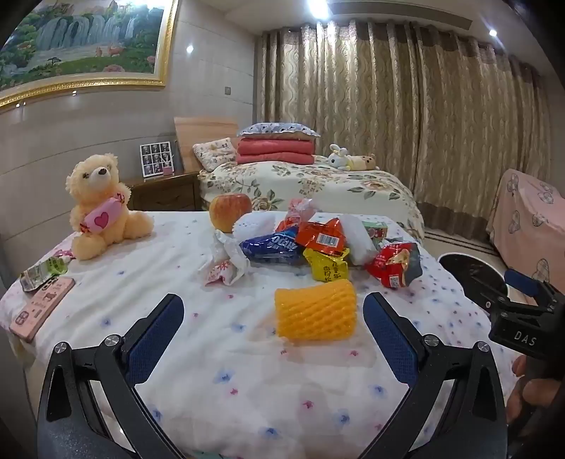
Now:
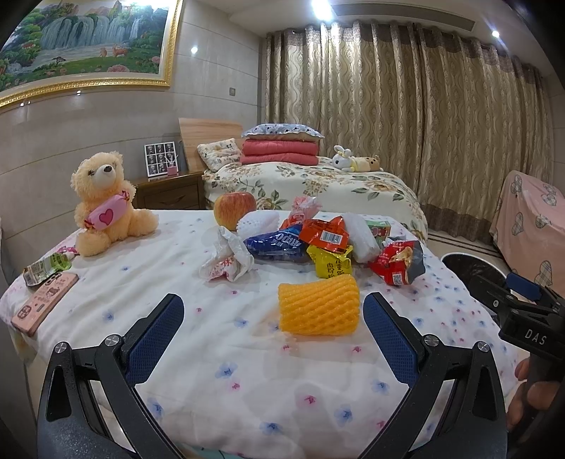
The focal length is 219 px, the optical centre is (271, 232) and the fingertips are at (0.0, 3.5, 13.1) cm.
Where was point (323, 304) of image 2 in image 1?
[320, 309]
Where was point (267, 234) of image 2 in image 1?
[263, 237]
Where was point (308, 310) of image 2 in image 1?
[305, 316]
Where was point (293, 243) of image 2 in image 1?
[289, 246]
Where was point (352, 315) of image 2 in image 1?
[350, 320]
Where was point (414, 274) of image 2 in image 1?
[411, 276]
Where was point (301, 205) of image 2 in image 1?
[297, 207]
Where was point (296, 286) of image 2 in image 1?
[293, 291]
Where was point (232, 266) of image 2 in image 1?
[228, 270]
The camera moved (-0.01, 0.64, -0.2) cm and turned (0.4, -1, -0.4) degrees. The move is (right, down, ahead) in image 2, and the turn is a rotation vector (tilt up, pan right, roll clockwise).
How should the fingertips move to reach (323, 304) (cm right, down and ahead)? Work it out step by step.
Same point in image 1: (320, 309)
Lens distortion: small
Corrected for the turn = (320, 309) rotated by (-0.4, 1, 0.4) degrees = (324, 311)
Shift in y = 311 - 304 = 7 px, too small to triangulate
Estimated depth ~ 17.9 cm
Right of the camera ~ 4.5 cm
Down from the camera ~ 6.3 cm
From the fingertips = (right, down, depth) - fingertips = (4.5, 6.3, 17.9) - (0.0, 3.5, 13.1) = (4.5, 2.8, 4.8) cm
If I closed now, would that point be between the fingertips? no
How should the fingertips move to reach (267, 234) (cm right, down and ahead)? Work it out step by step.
Same point in image 1: (263, 237)
Lens distortion: small
Corrected for the turn = (263, 237) rotated by (-0.4, 1, 0.4) degrees = (267, 238)
Shift in y = 238 - 234 = 4 px, too small to triangulate
Estimated depth ~ 34.0 cm
Right of the camera = (x - centre x) * depth / focal length = (267 - 271) * 34.0 / 219 = -0.6 cm
Down from the camera = (y - centre y) * depth / focal length = (234 - 232) * 34.0 / 219 = 0.3 cm
From the fingertips = (right, down, depth) - fingertips = (-0.6, 0.3, 34.0) - (0.0, 3.5, 13.1) = (-0.6, -3.2, 20.9) cm
If I closed now, would that point be between the fingertips? no
